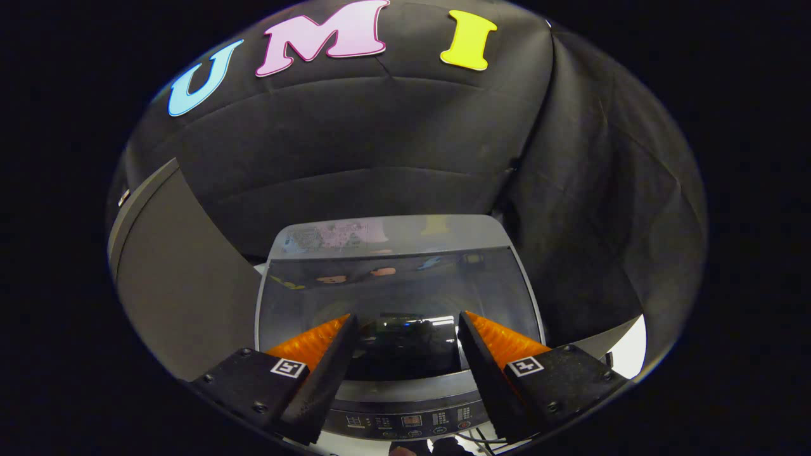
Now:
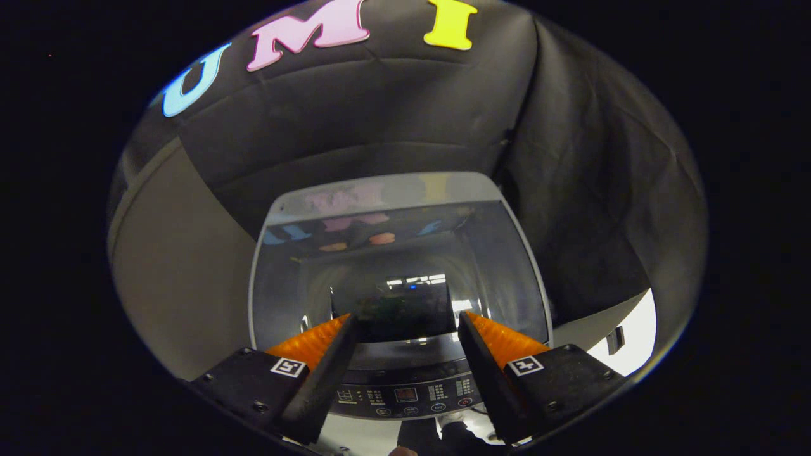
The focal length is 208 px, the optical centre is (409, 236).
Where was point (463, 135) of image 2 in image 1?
[469, 163]
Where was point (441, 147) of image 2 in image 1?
[447, 174]
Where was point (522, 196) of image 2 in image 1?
[522, 225]
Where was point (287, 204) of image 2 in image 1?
[293, 237]
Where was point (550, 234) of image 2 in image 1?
[548, 263]
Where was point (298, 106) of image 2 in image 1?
[305, 122]
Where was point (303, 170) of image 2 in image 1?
[305, 189]
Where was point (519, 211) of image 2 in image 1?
[519, 242]
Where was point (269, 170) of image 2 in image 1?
[271, 186]
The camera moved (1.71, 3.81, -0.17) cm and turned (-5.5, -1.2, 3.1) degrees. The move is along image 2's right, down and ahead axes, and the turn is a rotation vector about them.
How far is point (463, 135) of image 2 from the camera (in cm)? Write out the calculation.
In image 1: (469, 163)
Lens distortion: too large to triangulate
Depth by eye ~ 63.4 cm
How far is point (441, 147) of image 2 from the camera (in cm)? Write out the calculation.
In image 1: (447, 174)
Lens distortion: too large to triangulate
Depth by eye ~ 66.2 cm
